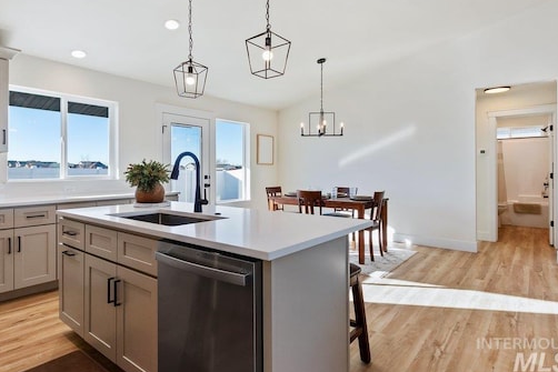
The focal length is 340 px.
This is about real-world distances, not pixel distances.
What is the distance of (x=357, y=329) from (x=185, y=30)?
3.30m

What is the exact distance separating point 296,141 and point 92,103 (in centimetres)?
382

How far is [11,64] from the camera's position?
10.8 ft

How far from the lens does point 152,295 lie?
163 centimetres

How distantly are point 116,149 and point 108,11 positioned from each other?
182 cm

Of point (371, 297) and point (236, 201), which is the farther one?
point (236, 201)

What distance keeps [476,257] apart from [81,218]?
15.5 ft

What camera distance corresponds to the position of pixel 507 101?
550cm

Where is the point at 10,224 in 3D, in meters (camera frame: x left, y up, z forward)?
(2.38, -0.34, 2.86)

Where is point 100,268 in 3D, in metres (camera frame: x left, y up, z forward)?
(1.04, -0.48, 1.92)

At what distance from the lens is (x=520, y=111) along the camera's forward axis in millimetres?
5362

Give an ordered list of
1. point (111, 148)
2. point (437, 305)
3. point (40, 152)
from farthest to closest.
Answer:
point (111, 148), point (40, 152), point (437, 305)

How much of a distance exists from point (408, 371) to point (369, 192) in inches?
159

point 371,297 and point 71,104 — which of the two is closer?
point 371,297

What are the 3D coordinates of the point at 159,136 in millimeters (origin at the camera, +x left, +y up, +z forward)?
(1736, 728, 4752)

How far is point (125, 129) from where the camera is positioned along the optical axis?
4.35 meters

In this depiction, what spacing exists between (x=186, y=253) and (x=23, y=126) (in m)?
3.29

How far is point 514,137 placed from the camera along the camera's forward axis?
23.1 feet

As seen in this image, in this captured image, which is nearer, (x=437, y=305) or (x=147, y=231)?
(x=147, y=231)

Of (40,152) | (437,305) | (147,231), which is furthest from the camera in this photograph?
(40,152)

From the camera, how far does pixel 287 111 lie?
6885mm

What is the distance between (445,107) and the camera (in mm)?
5108

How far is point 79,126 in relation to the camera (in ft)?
13.0
